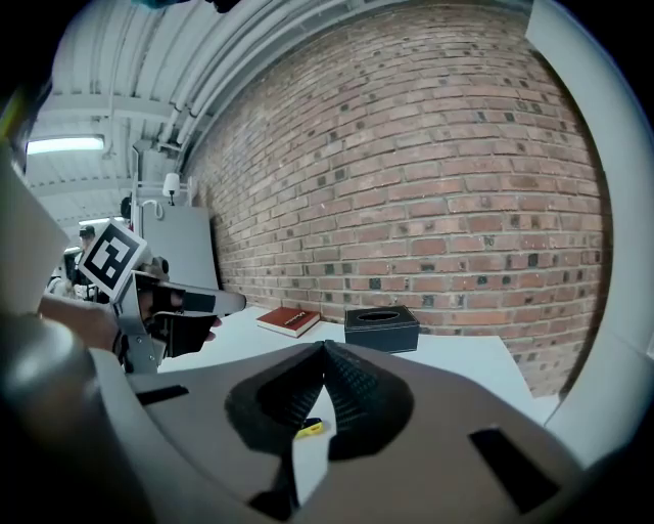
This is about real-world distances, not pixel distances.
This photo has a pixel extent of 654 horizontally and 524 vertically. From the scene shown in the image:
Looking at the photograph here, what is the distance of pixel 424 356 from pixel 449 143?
622 millimetres

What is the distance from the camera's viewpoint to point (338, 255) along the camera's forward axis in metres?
0.573

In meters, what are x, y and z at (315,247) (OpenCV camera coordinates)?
(-0.048, -0.067, 0.619)

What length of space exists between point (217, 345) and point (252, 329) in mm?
168

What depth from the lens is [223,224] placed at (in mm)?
991

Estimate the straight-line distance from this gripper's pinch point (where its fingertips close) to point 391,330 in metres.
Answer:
0.335

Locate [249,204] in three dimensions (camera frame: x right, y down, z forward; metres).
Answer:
(-0.442, -0.341, 0.798)

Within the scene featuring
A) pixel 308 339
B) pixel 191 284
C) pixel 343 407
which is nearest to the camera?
pixel 343 407

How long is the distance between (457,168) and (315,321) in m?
0.739

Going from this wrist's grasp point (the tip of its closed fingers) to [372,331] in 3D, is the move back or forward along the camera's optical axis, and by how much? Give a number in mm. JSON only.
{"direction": "forward", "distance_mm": 268}

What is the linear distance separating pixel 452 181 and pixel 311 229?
1.697ft

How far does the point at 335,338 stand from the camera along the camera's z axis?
506 millimetres

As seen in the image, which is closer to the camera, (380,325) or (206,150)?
(380,325)

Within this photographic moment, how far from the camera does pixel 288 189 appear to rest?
25.39 inches

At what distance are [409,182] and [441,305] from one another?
397mm

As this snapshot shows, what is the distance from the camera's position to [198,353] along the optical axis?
1.379ft

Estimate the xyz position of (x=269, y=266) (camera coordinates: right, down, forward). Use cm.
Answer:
(-30.3, 1.5, 78.0)

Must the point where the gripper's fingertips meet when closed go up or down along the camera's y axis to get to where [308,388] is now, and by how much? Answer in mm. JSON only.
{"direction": "down", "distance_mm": 27}

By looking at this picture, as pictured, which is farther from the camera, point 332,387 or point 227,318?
point 227,318

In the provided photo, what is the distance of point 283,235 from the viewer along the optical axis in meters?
0.697

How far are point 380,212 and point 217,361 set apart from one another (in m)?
0.725

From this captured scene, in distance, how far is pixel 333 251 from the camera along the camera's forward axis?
22.88 inches

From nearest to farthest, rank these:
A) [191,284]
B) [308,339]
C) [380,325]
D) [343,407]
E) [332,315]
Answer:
[343,407] → [380,325] → [308,339] → [332,315] → [191,284]

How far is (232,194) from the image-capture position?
2.908 ft

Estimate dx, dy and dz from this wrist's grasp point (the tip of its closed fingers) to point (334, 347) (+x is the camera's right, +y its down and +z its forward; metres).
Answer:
(0.012, 0.004, -0.008)

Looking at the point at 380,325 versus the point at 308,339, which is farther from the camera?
the point at 308,339

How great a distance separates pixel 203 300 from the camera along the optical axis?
0.435 feet
